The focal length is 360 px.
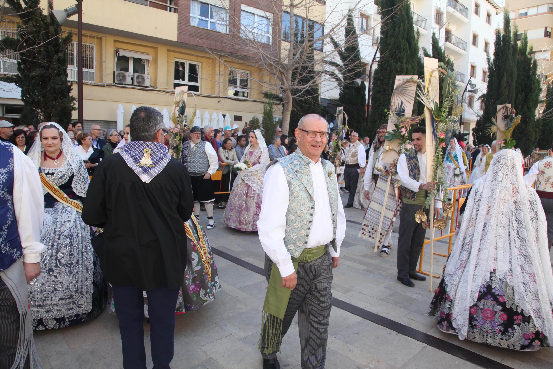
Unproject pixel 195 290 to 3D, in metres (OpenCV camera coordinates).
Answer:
(-0.76, 1.00, 3.41)

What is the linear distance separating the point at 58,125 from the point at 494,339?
4452mm

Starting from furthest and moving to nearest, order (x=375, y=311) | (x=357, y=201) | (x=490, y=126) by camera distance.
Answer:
(x=357, y=201), (x=490, y=126), (x=375, y=311)

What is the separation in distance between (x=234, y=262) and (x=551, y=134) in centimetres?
3122

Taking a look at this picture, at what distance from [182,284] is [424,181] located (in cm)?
309

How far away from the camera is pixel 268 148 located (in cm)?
771

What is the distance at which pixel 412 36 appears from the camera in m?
18.9

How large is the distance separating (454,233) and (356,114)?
15.5 meters

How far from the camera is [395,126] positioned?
537cm

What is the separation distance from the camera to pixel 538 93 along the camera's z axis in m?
23.7

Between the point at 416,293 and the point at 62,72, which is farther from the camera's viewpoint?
the point at 62,72

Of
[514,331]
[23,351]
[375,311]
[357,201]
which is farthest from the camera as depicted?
[357,201]

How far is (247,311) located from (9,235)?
2303 mm

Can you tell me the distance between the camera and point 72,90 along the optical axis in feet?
44.8

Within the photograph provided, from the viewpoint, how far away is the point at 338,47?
11.8m

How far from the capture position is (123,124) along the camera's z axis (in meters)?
14.5

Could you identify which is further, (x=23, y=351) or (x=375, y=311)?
(x=375, y=311)

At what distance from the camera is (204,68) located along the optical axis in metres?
17.2

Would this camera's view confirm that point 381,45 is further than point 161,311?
Yes

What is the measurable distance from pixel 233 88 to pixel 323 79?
16.3 ft

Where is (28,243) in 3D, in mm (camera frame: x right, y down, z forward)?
(-1494, 357, 2184)

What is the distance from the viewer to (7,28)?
9852 mm

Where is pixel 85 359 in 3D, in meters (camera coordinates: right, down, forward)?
(-1.50, 1.38, 2.84)
